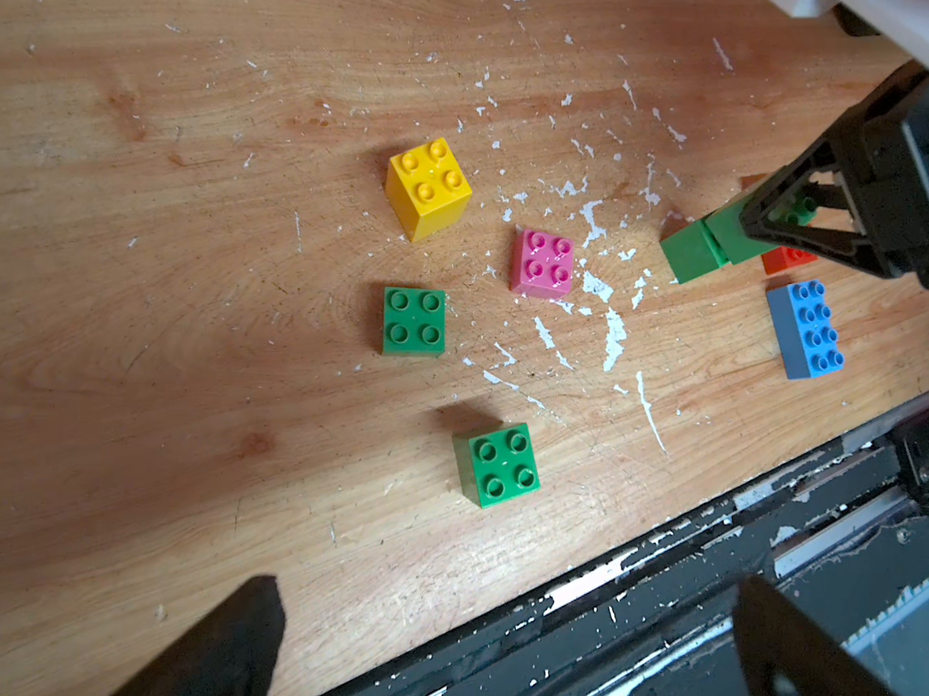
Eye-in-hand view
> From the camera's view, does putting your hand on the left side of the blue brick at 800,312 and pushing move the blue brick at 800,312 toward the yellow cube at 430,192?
No
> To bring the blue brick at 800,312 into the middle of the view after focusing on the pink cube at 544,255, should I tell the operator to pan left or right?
Right
